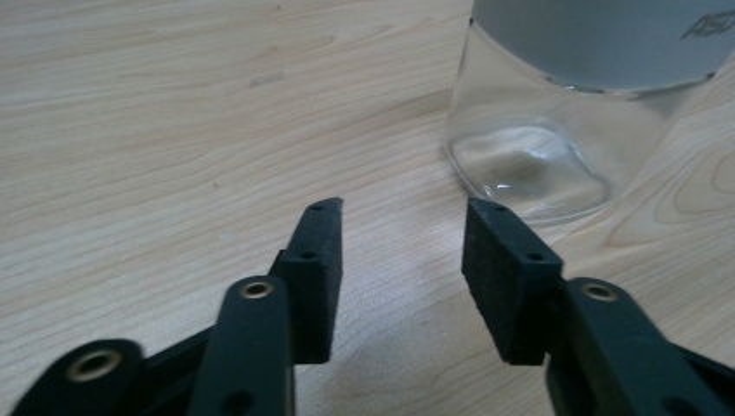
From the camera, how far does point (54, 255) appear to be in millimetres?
156

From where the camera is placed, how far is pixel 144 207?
7.98 inches

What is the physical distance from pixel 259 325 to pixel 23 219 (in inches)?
6.63

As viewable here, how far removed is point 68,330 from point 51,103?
178mm

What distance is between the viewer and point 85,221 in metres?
0.178

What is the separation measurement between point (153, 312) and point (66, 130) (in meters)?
0.145

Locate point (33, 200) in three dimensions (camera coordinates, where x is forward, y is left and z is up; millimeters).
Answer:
(174, 156, 4)

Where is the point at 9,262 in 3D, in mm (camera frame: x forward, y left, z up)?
(145, 139, -21)

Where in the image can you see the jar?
(562, 130)

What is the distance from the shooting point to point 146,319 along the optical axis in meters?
0.153

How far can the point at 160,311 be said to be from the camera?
159mm

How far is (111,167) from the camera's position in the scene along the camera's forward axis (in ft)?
0.711

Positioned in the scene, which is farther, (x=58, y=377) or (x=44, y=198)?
(x=44, y=198)

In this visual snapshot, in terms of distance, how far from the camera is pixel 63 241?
0.537 feet

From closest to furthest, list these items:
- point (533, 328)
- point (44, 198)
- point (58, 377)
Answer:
point (58, 377) < point (533, 328) < point (44, 198)

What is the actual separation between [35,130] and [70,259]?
10.5 centimetres

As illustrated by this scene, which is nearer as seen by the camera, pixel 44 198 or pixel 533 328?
pixel 533 328

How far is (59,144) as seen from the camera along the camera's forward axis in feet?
0.696
